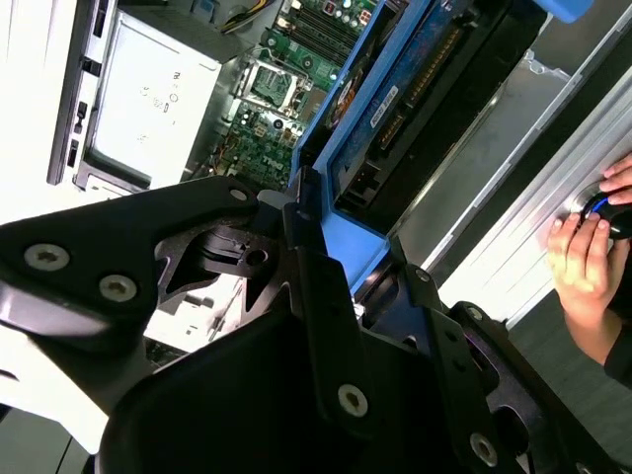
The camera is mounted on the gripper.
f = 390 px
(1) how much deeper in the frame is the surface at 593,97 than the surface at 229,408
(in cm) Leave out the unit.
Solution: 21.7
(2) how much deeper in the frame is the surface at 569,186 than the surface at 232,453
(in cm) Leave out the unit.
Solution: 44.4
(3) How far back is the surface at 509,65 relative to the surface at 364,456, as seen by the camera? (in cm) Leave out the unit.
Solution: 5.1
